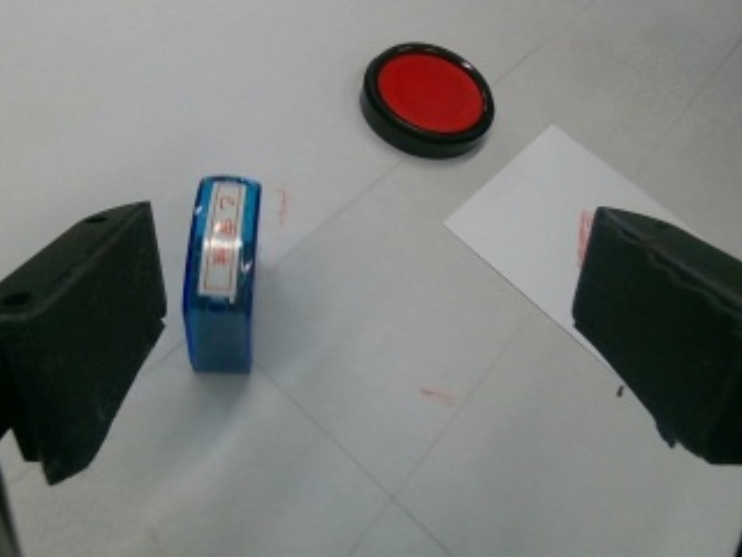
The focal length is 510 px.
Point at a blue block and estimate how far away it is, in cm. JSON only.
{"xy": [219, 284], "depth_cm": 14.5}
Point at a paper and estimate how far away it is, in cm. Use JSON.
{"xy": [522, 223], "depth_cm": 24.0}
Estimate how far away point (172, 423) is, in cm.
17.0
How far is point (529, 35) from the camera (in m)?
0.313
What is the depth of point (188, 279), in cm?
14.5
